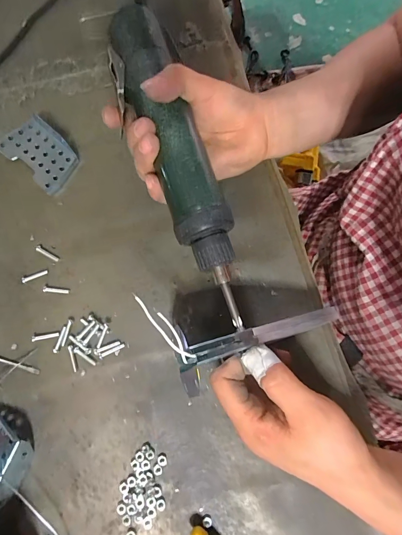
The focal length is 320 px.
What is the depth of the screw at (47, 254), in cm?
29.1
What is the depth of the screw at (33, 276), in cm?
28.7
